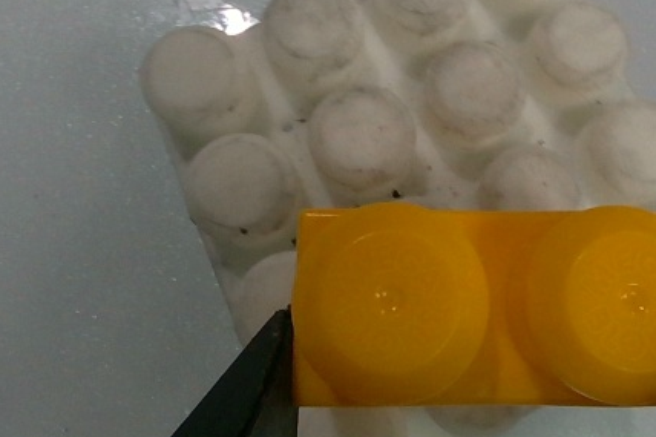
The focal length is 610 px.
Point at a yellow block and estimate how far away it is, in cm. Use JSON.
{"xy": [426, 307], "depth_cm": 8.2}
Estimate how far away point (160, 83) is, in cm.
15.1
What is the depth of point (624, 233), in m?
0.085
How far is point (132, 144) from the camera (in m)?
0.184
